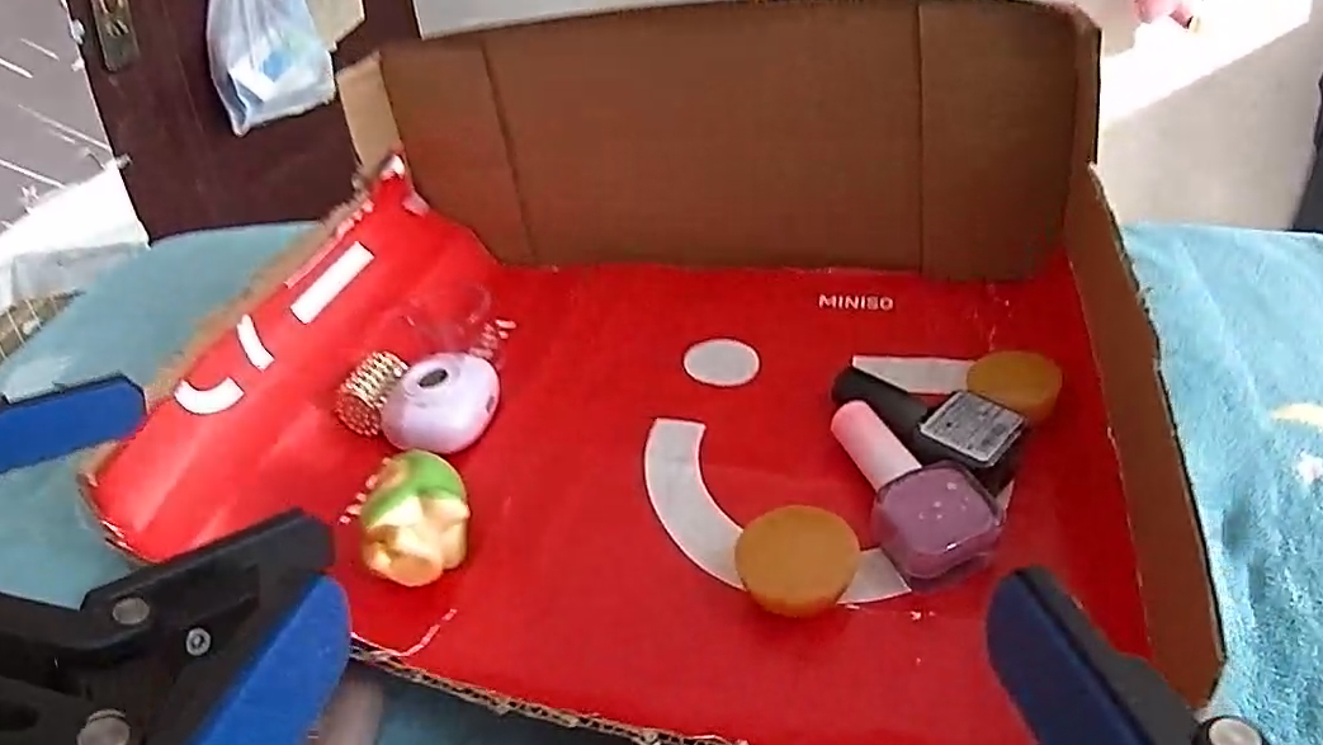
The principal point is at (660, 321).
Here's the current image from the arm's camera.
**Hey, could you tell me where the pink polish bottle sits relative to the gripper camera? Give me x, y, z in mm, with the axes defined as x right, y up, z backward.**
(82, -52, -223)

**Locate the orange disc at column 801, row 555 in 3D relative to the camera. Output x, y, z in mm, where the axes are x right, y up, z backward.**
(40, -61, -225)

